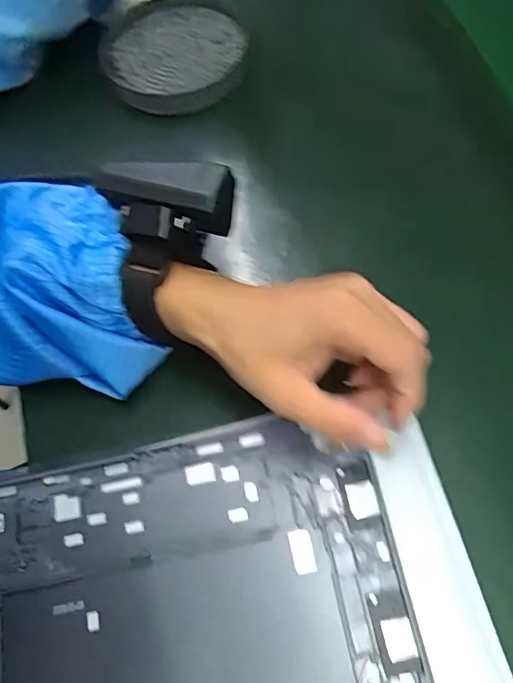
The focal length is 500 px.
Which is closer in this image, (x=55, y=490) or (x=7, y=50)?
(x=55, y=490)

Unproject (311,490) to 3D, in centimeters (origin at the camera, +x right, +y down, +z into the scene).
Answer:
(3.1, 8.6, 27.0)

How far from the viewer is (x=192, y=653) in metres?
0.239

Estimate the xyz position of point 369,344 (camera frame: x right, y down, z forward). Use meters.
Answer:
(0.051, 0.004, 0.226)

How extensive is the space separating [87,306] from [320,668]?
0.226 metres

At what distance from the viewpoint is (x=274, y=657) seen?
0.234m

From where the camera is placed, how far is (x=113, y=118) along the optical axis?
0.459 m

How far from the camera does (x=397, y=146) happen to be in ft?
1.434

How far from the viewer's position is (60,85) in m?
0.472

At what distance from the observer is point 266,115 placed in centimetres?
49.0

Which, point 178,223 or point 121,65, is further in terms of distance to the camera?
point 121,65

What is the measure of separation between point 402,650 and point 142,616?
0.135 m

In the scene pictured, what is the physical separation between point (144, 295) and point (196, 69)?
0.241 m

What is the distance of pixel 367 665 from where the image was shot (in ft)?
0.734

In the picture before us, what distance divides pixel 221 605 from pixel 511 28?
2.471ft

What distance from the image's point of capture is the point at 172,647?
0.790 ft

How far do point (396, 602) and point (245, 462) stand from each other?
0.111m

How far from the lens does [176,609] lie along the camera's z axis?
24.9 centimetres

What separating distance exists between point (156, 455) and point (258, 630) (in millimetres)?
112

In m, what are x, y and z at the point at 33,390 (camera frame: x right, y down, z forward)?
(-0.142, 0.035, 0.328)

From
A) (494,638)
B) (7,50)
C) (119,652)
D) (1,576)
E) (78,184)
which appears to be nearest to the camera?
(494,638)

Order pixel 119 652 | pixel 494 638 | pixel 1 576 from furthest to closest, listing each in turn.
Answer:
1. pixel 1 576
2. pixel 119 652
3. pixel 494 638

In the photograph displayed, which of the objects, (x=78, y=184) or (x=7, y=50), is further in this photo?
(x=7, y=50)
